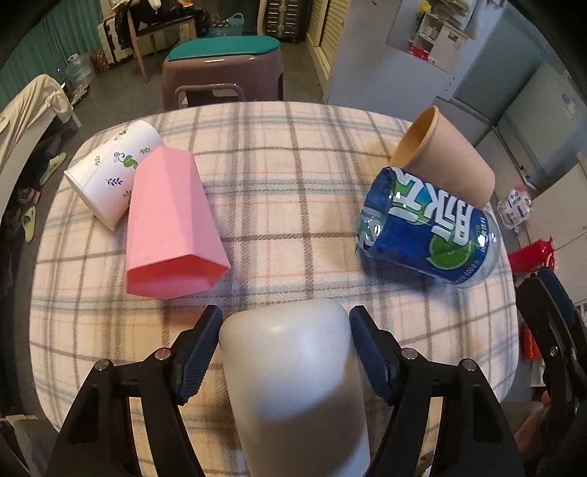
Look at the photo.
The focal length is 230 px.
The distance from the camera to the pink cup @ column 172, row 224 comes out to 107mm.
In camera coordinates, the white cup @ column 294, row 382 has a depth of 83mm.
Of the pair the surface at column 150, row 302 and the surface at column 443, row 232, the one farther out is the surface at column 150, row 302.
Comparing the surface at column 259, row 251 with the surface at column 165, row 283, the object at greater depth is the surface at column 259, row 251.
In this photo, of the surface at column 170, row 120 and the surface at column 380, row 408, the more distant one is the surface at column 170, row 120.
